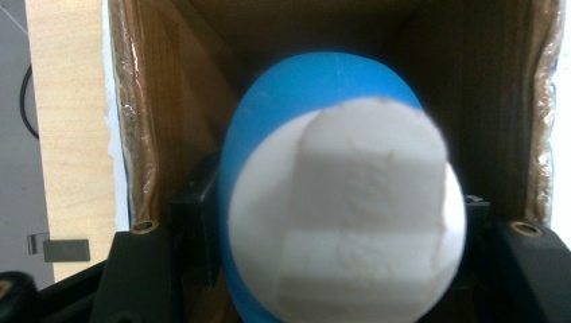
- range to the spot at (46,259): 0.257 m
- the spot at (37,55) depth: 0.253 m
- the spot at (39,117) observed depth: 0.254 m
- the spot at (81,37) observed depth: 0.248 m
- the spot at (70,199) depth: 0.255 m
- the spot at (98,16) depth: 0.247 m
